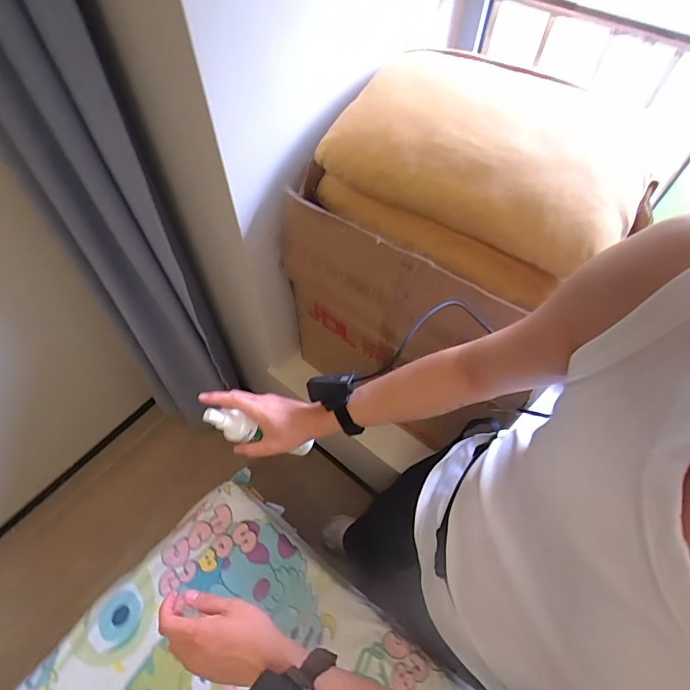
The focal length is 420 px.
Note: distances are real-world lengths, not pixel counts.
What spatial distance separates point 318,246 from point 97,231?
48.1 centimetres

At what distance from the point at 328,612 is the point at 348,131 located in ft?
3.270

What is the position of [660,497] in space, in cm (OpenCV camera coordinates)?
(16.8, 8.1, 22.5)

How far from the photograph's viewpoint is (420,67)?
76.8 centimetres

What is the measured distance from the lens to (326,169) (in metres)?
0.850

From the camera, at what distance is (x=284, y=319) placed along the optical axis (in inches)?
51.64

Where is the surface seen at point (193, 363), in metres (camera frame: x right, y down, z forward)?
(-0.468, 0.056, 1.304)

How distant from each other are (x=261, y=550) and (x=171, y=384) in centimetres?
64.2

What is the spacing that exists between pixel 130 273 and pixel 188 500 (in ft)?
3.196

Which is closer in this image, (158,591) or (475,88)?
(475,88)

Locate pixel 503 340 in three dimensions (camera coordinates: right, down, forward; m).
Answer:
(0.168, -0.005, 0.448)

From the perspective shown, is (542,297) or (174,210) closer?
(542,297)

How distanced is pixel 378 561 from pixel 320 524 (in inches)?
14.78

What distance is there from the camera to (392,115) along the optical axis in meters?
0.742

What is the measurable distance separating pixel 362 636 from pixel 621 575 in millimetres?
855

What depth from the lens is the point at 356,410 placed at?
60.2 centimetres

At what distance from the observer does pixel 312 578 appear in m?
0.981

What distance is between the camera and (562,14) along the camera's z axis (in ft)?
2.634

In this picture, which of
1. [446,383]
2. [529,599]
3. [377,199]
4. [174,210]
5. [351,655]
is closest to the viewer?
[529,599]

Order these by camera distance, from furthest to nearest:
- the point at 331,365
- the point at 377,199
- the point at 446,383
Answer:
the point at 331,365, the point at 377,199, the point at 446,383

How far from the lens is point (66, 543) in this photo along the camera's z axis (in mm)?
1494

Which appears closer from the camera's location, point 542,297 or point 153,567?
point 542,297

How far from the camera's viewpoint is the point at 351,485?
1583mm
